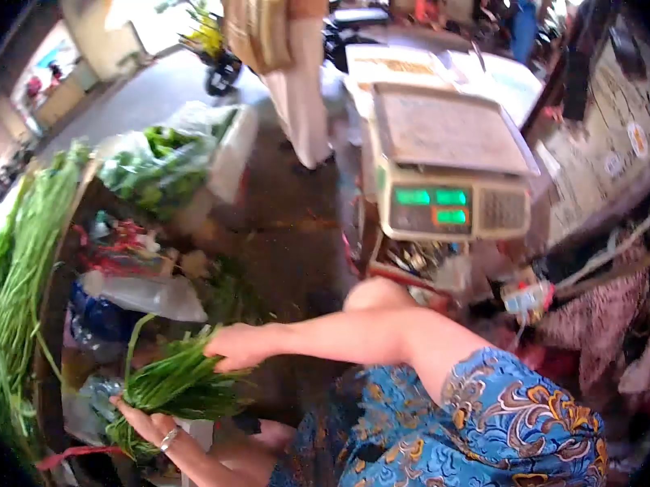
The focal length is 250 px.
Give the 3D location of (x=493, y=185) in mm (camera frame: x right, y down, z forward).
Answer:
(304, -106, 370)

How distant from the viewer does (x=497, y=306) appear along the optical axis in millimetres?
580

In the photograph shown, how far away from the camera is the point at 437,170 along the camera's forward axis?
1.234 ft

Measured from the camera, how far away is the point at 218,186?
83.7 cm

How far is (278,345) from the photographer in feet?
1.09

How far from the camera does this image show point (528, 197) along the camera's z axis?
36.8cm

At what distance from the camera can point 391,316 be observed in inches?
12.07

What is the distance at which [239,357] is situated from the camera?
340 mm

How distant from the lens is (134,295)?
51.1 cm

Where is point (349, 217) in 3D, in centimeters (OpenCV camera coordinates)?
(10.7, -11.6, 109.6)

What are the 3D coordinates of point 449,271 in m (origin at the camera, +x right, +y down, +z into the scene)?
(0.306, 0.069, 0.560)

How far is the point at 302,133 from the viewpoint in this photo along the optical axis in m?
0.91
